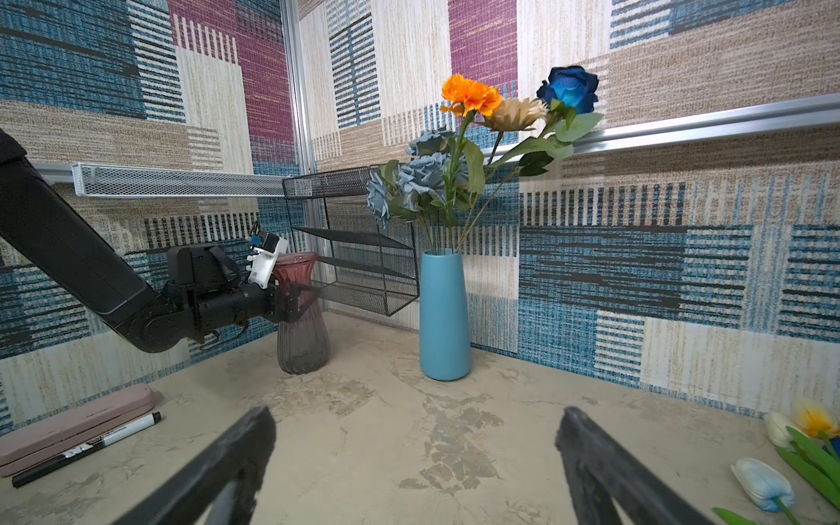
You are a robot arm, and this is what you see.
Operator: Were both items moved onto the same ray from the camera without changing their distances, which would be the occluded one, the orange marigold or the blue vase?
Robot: the blue vase
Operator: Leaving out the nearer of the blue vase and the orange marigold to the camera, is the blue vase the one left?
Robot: yes
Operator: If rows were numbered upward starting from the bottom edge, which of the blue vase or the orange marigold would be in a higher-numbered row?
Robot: the orange marigold
